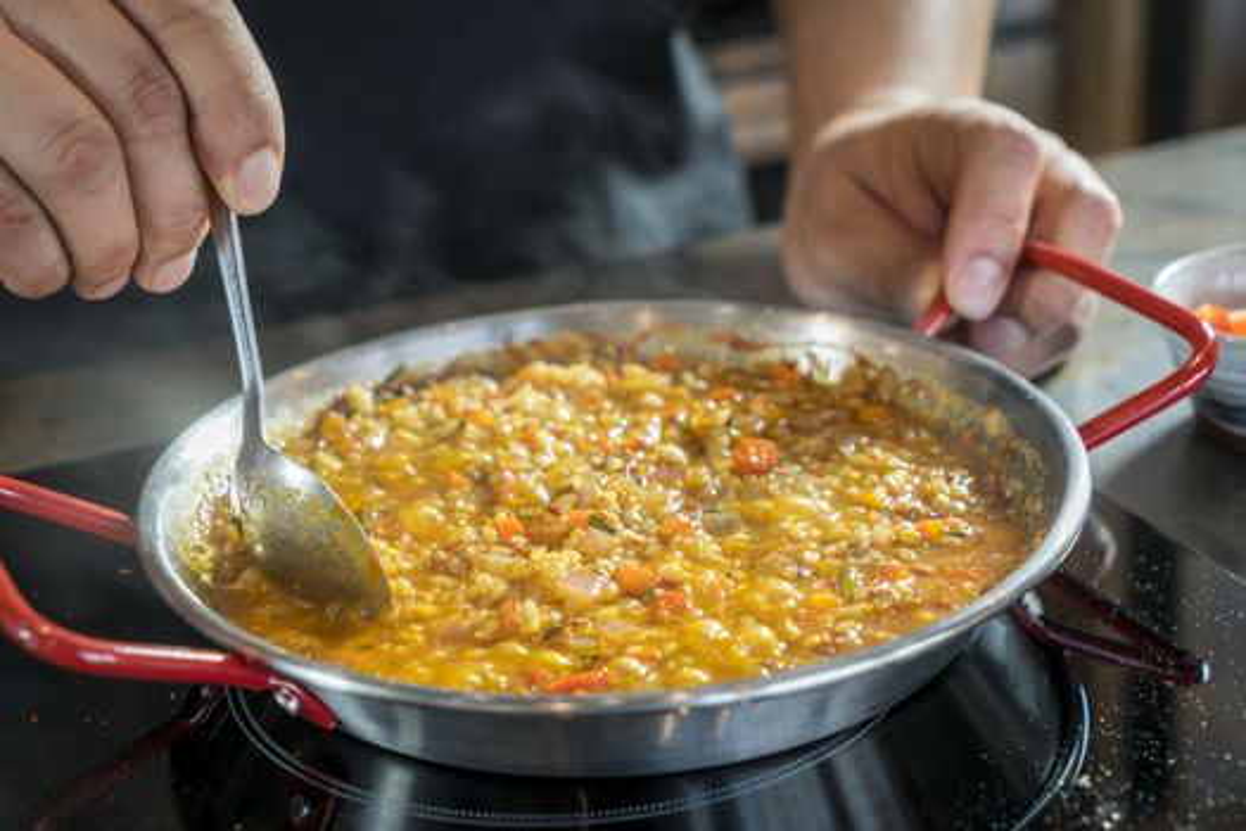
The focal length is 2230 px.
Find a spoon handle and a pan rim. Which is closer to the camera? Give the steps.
Spoon handle: pixel (240, 319), depth ≈ 62.0 cm
Pan rim: pixel (644, 699), depth ≈ 51.4 cm
Compare the depths: 51.4 < 62.0
Answer: pan rim
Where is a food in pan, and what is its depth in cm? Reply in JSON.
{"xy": [637, 521], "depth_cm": 64.2}
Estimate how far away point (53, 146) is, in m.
0.586
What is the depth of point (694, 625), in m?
0.584
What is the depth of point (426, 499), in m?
0.670
